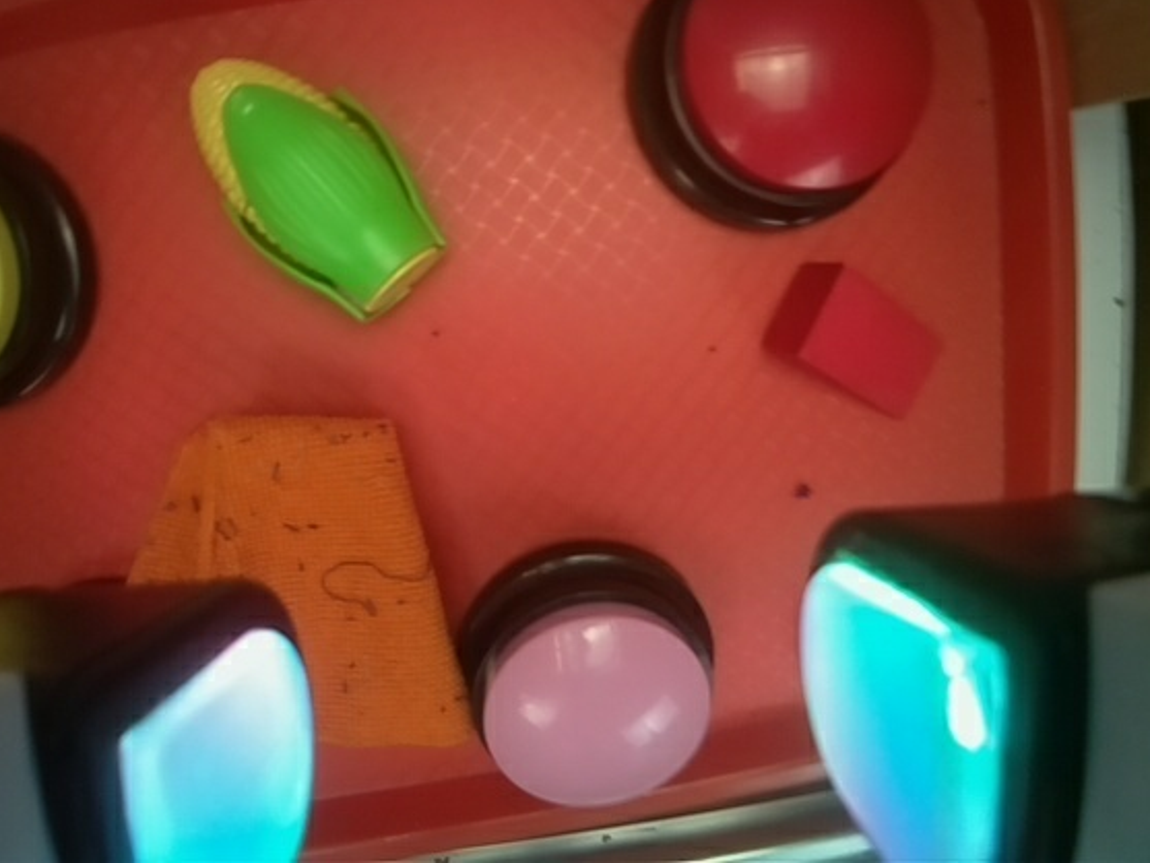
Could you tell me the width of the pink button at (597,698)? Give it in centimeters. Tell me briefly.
My estimate is 6.7cm.
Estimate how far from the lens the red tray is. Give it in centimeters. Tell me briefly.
21.0cm.
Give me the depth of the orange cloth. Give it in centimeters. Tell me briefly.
It's about 18.7cm away.
